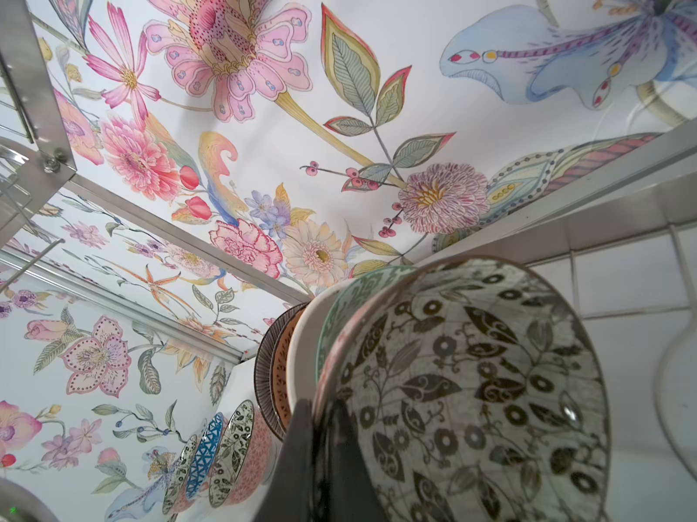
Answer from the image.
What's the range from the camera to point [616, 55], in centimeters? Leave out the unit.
21.5
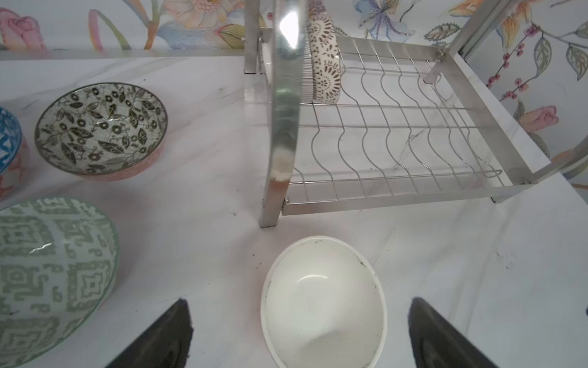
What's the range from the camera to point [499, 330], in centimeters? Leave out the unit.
29.4
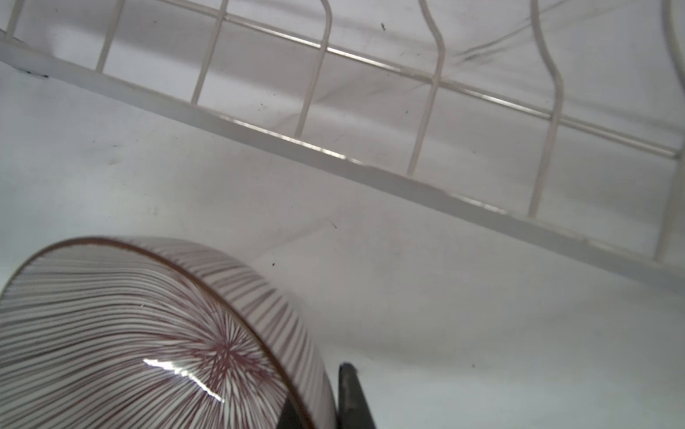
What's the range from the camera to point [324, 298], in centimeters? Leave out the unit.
13.7
